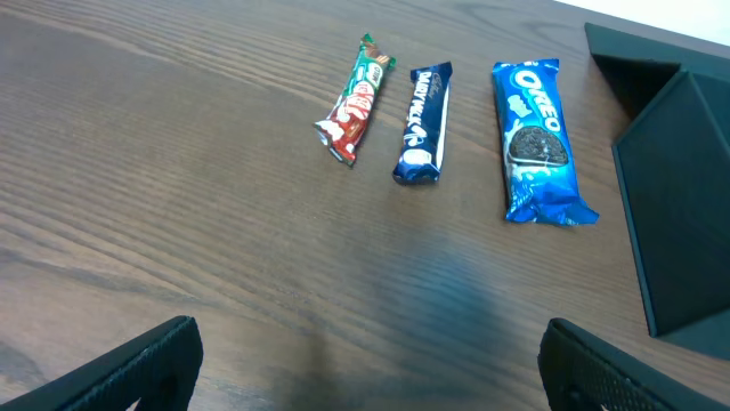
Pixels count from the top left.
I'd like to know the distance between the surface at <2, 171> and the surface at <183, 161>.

around 108 millimeters

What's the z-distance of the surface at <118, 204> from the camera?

around 232 millimeters

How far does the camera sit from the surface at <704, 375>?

around 216 millimeters

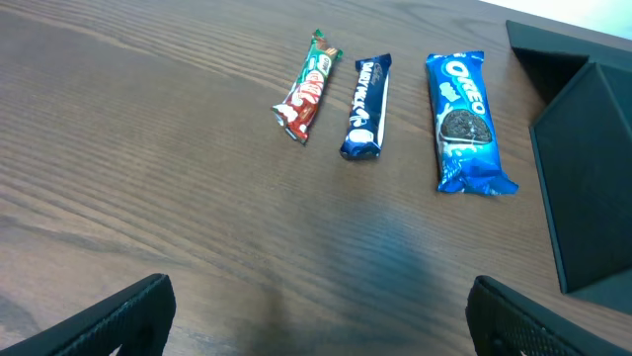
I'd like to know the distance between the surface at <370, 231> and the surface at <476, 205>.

around 97 millimeters

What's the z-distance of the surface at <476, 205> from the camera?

around 262 millimeters

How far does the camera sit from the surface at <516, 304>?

around 74 millimeters

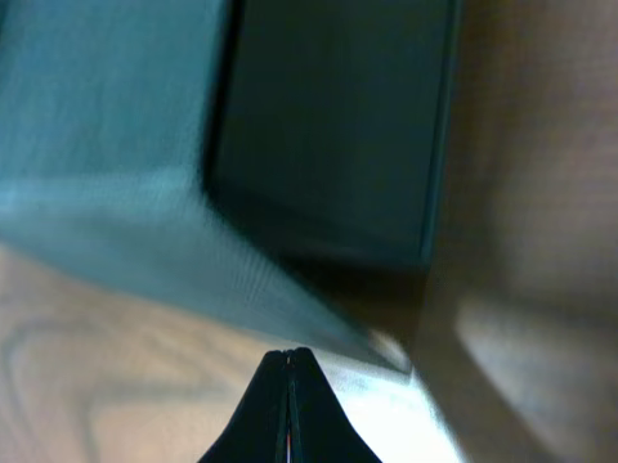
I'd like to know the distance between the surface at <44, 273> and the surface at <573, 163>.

around 281 millimeters

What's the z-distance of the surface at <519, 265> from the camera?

around 105 millimeters

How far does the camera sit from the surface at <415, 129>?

around 109 millimeters

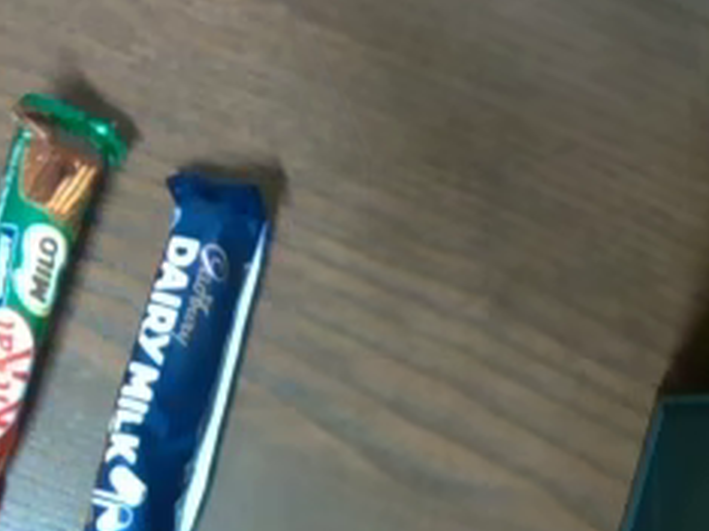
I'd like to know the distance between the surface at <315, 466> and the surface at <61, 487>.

around 85 millimeters

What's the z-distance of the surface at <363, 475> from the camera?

around 331 millimeters

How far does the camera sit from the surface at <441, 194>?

around 347 millimeters

